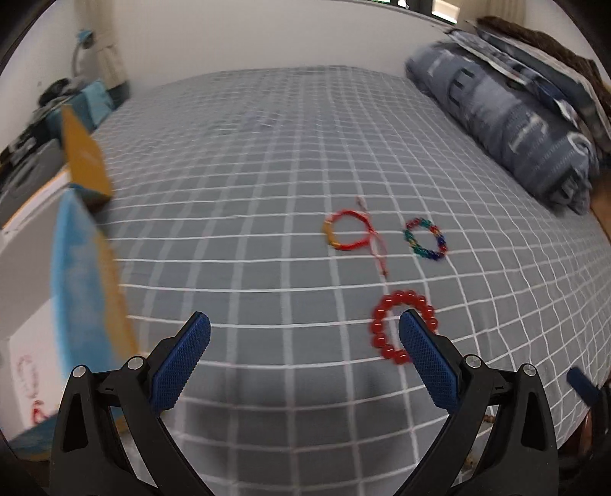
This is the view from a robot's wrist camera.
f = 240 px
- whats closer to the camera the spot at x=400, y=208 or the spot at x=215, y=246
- The spot at x=215, y=246
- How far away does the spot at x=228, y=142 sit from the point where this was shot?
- About 455 mm
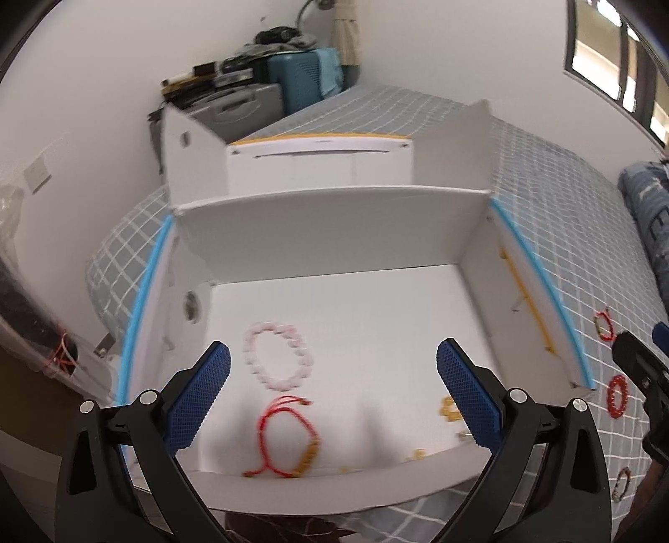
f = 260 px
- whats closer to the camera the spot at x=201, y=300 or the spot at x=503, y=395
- The spot at x=503, y=395
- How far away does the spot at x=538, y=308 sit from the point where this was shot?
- About 177 mm
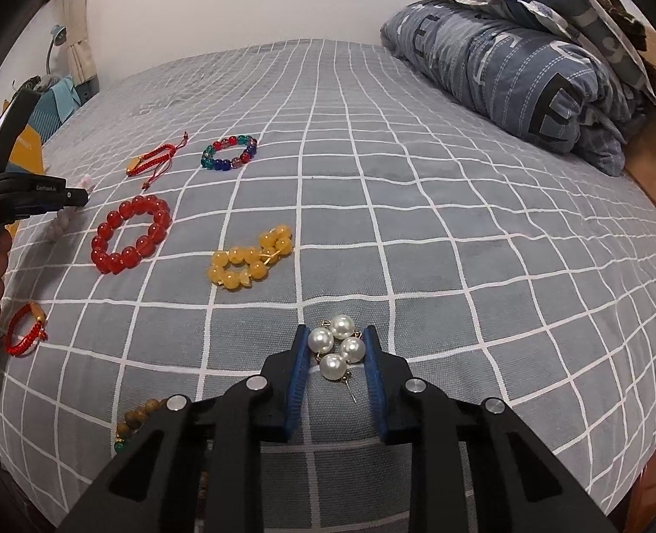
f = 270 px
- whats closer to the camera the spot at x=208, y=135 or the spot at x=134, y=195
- The spot at x=134, y=195
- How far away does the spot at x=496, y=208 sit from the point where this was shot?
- About 183 mm
